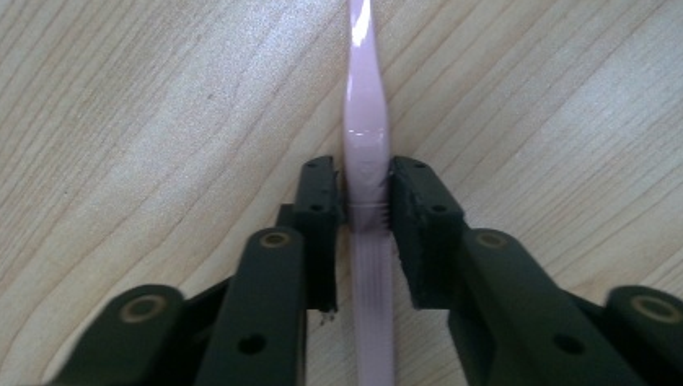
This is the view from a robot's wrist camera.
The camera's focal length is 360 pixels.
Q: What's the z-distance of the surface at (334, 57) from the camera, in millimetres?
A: In camera coordinates, the surface at (334, 57) has a depth of 101mm.
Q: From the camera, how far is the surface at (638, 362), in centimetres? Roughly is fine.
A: The range from the camera to the surface at (638, 362) is 5cm.
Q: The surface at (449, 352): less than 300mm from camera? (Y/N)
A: Y
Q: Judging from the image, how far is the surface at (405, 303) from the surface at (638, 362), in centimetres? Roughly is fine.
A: The 3D distance between the surface at (405, 303) and the surface at (638, 362) comes to 7cm.
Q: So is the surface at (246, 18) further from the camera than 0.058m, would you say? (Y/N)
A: Y
